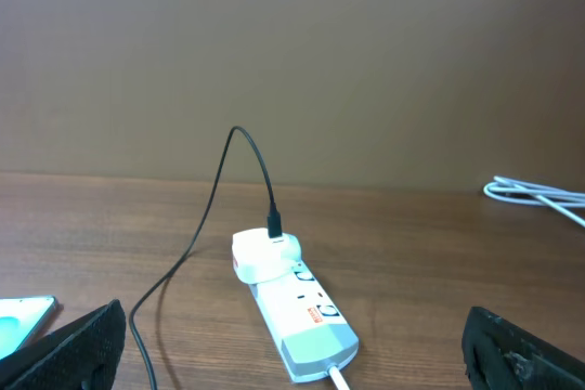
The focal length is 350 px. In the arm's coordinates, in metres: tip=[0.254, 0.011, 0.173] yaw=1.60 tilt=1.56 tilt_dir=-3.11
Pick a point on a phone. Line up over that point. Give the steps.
Phone: pixel (8, 320)
Going straight down, the gripper lands: below the image
Offset right in the image: about -0.260 m
Offset up in the image: about 0.167 m
Image right, in the arm's axes = (cos(yaw), sin(yaw)) = (cos(1.60), sin(1.60)) = (-0.029, 1.000)
Image up, in the arm's axes = (-sin(yaw), cos(yaw)) = (-1.000, -0.029)
Move = offset right * image right + offset up * image up = -0.260 * (-0.029, 1.000) + 0.167 * (-1.000, -0.029) = (-0.159, -0.265) m
New position = tip + move = (0.254, 0.011) + (-0.159, -0.265) = (0.095, -0.254) m
Distance to move = sqrt((-0.159)^2 + (-0.265)^2) = 0.309 m
Lined up already (within 0.02 m)? 0.309 >= 0.02, so no
